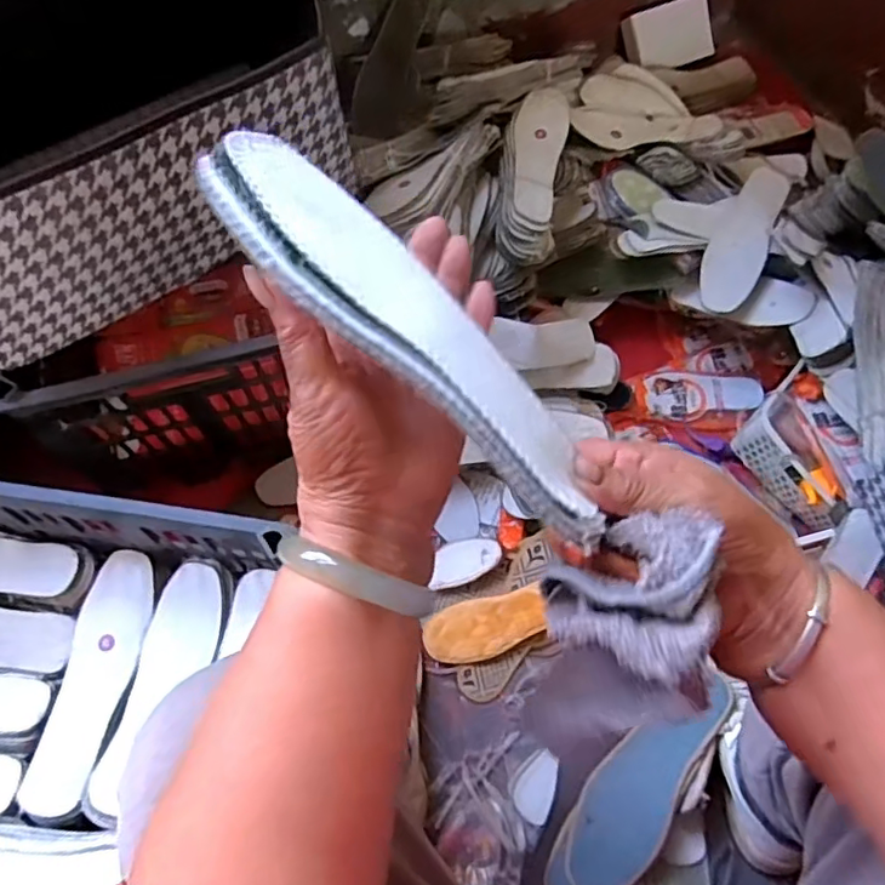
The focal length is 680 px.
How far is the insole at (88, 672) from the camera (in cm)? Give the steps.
Opposite edges: (140, 552), (45, 825)
True size: about 27.2 cm
Size in pixels = sqrt((140 - 45)^2 + (825 - 552)^2) = 289 px
Depth = focal length * true size / size in pixels = 680 * 27.2 / 289 = 64.0 cm
